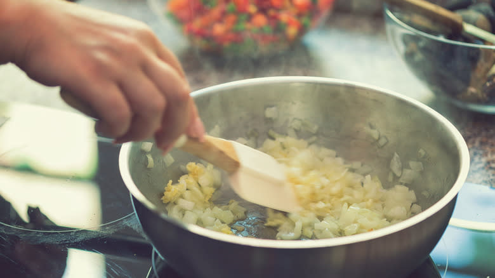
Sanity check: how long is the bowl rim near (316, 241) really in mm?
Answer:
216
